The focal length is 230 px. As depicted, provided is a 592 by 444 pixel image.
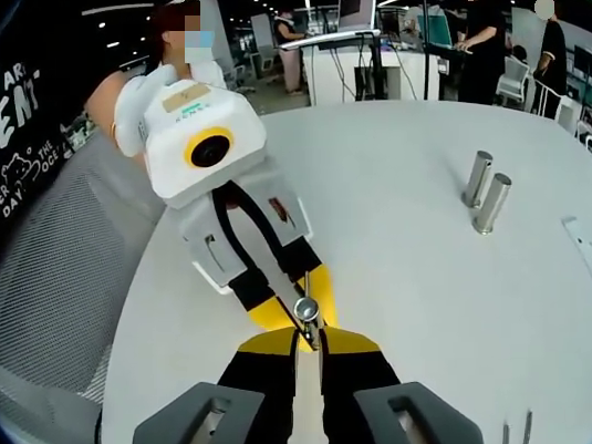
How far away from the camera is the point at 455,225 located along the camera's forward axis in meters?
0.207

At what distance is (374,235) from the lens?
219 mm

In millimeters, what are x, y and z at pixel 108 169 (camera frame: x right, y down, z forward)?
(-278, -78, 261)

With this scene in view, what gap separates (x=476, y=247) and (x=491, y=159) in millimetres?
93

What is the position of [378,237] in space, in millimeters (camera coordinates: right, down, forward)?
(80, 15, 217)

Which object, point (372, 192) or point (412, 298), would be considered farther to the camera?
point (372, 192)

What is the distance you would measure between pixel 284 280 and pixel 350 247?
0.068 m

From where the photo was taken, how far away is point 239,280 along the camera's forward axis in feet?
0.462

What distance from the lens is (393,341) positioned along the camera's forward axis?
0.480 ft

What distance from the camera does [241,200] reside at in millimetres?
159

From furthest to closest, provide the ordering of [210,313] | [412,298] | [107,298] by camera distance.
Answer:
[107,298] → [210,313] → [412,298]

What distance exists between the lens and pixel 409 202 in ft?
0.793

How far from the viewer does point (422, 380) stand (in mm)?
119

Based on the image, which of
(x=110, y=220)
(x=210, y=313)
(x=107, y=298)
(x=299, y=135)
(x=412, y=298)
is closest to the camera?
(x=412, y=298)

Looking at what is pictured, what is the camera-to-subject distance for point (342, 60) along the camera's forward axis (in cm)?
150.6

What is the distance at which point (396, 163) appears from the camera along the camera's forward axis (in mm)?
298

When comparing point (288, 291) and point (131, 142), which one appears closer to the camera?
point (131, 142)

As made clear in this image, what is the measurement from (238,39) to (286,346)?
504.5 centimetres

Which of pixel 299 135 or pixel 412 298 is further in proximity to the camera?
pixel 299 135

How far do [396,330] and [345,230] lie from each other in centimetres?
11.0

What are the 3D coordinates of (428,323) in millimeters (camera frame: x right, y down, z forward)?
(103, 78, 148)

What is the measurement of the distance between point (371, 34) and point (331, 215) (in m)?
0.517

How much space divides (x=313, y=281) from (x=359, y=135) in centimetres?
30.7
